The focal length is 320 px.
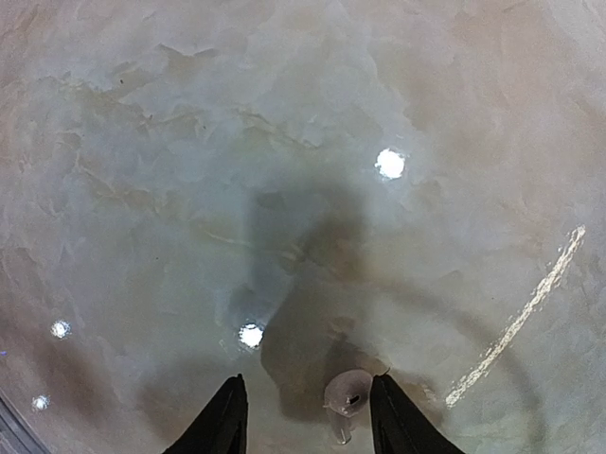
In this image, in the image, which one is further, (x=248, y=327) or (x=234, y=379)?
(x=248, y=327)

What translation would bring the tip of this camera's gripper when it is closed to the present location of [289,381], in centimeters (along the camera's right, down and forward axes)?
(-0.7, 0.4, 1.5)

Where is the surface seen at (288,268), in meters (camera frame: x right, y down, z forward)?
(-0.005, 0.014, 0.105)

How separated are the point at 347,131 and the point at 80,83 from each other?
0.123m

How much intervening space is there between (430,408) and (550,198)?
0.291 feet

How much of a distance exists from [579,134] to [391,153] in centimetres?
7.7

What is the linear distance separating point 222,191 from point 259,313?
0.143 feet

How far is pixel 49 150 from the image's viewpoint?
11.8cm

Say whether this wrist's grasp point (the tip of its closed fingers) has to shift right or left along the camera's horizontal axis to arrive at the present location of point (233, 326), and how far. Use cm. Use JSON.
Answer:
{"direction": "left", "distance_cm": 2.6}

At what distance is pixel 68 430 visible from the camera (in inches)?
5.21

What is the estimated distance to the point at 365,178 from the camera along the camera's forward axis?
100 millimetres

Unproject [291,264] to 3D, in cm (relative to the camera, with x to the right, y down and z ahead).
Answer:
(-0.4, 1.3, 10.5)

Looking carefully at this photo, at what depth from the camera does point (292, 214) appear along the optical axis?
104 mm

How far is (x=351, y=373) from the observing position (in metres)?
0.105

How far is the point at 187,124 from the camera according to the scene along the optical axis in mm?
107

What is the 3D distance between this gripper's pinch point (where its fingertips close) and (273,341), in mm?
23

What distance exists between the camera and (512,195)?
93 millimetres

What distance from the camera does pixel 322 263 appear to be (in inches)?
4.09

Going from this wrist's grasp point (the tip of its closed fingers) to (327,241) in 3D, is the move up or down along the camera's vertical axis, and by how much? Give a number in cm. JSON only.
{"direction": "up", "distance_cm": 4.8}

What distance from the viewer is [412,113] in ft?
0.316

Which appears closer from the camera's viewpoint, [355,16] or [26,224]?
[355,16]

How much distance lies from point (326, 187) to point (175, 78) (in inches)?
2.78

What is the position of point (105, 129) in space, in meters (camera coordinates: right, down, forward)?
(-0.082, -0.040, 0.112)

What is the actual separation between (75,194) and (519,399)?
0.205m

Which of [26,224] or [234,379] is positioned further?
[26,224]
